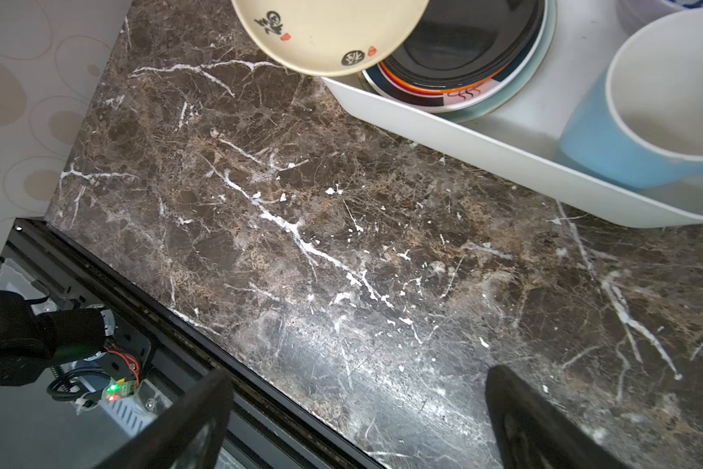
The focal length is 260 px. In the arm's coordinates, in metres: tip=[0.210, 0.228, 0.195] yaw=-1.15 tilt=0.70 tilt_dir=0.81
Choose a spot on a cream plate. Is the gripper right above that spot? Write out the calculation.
Cream plate: pixel (330, 30)
Going straight down, the gripper lands at: (413, 315)
Gap right in the picture ≈ -0.041 m
Gap up in the picture ≈ 0.209 m
Picture right, in the arm's axes = (cos(yaw), sin(yaw)) = (cos(-1.15), sin(-1.15)) = (0.408, -0.913)
Picture up, in the arm's axes = (-sin(yaw), cos(yaw)) = (0.913, 0.408)
Move = gap right · picture right + gap up · picture up = -0.041 · (0.408, -0.913) + 0.209 · (0.913, 0.408) = (0.174, 0.123) m
Target = tip + move = (0.210, 0.228) + (0.174, 0.123) = (0.384, 0.351) m
Length of the move = √(0.174² + 0.123²) = 0.213 m
Lined up (within 0.02 m)? 0.213 ≥ 0.02, so no
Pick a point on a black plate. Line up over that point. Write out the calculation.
Black plate: pixel (460, 37)
Going straight down, the gripper lands at: (413, 315)
Gap right in the picture ≈ 0.060 m
Gap up in the picture ≈ 0.248 m
Picture right, in the arm's axes = (cos(yaw), sin(yaw)) = (cos(-1.15), sin(-1.15)) = (0.408, -0.913)
Picture up, in the arm's axes = (-sin(yaw), cos(yaw)) = (0.913, 0.408)
Move = gap right · picture right + gap up · picture up = 0.060 · (0.408, -0.913) + 0.248 · (0.913, 0.408) = (0.251, 0.046) m
Target = tip + move = (0.210, 0.228) + (0.251, 0.046) = (0.461, 0.274) m
Length of the move = √(0.251² + 0.046²) = 0.255 m
Lined up to begin with (within 0.02 m)? 0.255 ≥ 0.02, so no
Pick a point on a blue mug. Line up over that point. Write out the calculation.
Blue mug: pixel (656, 107)
Going straight down, the gripper lands at: (413, 315)
Gap right in the picture ≈ 0.180 m
Gap up in the picture ≈ 0.142 m
Picture right, in the arm's axes = (cos(yaw), sin(yaw)) = (cos(-1.15), sin(-1.15)) = (0.408, -0.913)
Picture up, in the arm's axes = (-sin(yaw), cos(yaw)) = (0.913, 0.408)
Move = gap right · picture right + gap up · picture up = 0.180 · (0.408, -0.913) + 0.142 · (0.913, 0.408) = (0.203, -0.106) m
Target = tip + move = (0.210, 0.228) + (0.203, -0.106) = (0.413, 0.122) m
Length of the move = √(0.203² + (-0.106)²) = 0.229 m
Lined up to begin with (within 0.02 m)? 0.229 ≥ 0.02, so no
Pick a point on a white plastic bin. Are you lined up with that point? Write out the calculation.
White plastic bin: pixel (472, 148)
Going straight down, the gripper lands at: (413, 315)
Gap right in the picture ≈ 0.061 m
Gap up in the picture ≈ 0.134 m
Picture right, in the arm's axes = (cos(yaw), sin(yaw)) = (cos(-1.15), sin(-1.15)) = (0.408, -0.913)
Picture up, in the arm's axes = (-sin(yaw), cos(yaw)) = (0.913, 0.408)
Move = gap right · picture right + gap up · picture up = 0.061 · (0.408, -0.913) + 0.134 · (0.913, 0.408) = (0.147, -0.001) m
Target = tip + move = (0.210, 0.228) + (0.147, -0.001) = (0.357, 0.227) m
Length of the move = √(0.147² + (-0.001)²) = 0.147 m
Lined up (within 0.02 m)? 0.147 ≥ 0.02, so no
